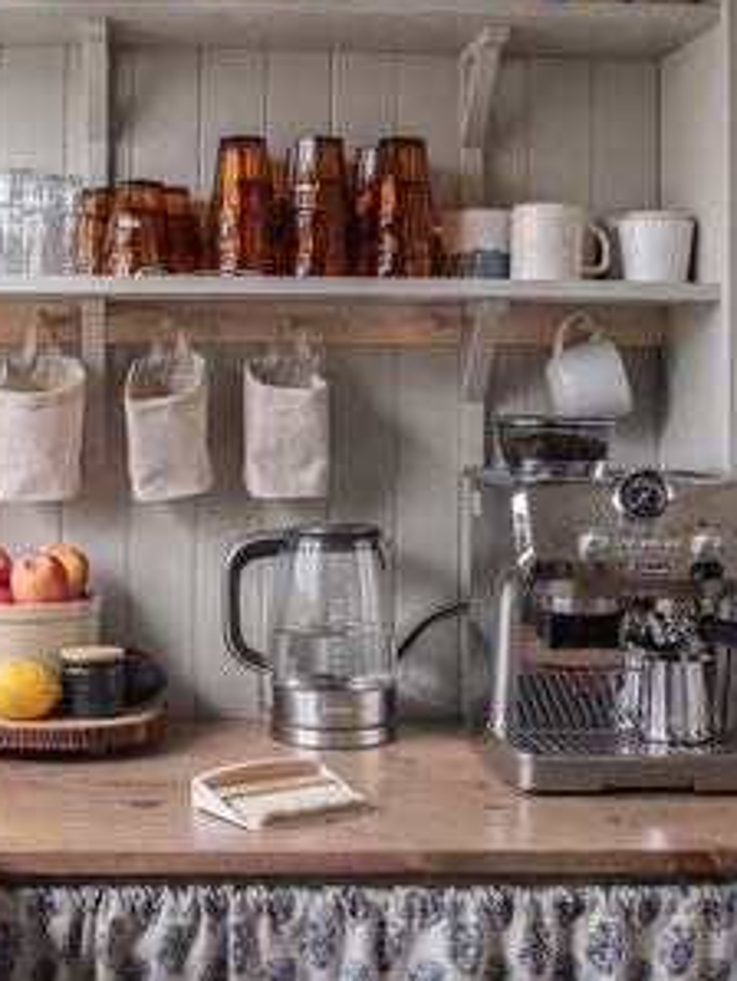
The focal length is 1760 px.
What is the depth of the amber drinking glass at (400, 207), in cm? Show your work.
Endpoints: (400, 136), (400, 279)
Actual span ≈ 18.6 cm
Apparent span = 279 − 136 = 143 px
Depth = focal length × actual span ÷ apparent span = 1760 × 18.6 ÷ 143 = 228.9 cm
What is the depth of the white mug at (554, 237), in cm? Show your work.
Endpoints: (509, 243), (610, 243)
Actual span ≈ 13.2 cm
Apparent span = 610 − 509 = 101 px
Depth = focal length × actual span ÷ apparent span = 1760 × 13.2 ÷ 101 = 230.0 cm
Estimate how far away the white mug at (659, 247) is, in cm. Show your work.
Endpoints: (615, 240), (696, 240)
Actual span ≈ 10.4 cm
Apparent span = 696 − 615 = 81 px
Depth = focal length × actual span ÷ apparent span = 1760 × 10.4 ÷ 81 = 226.0 cm
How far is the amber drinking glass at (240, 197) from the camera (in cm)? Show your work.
Endpoints: (244, 134), (243, 276)
Actual span ≈ 18.4 cm
Apparent span = √((244 − 243)² + (276 − 134)²) = 142 px
Depth = focal length × actual span ÷ apparent span = 1760 × 18.4 ÷ 142 = 228.1 cm
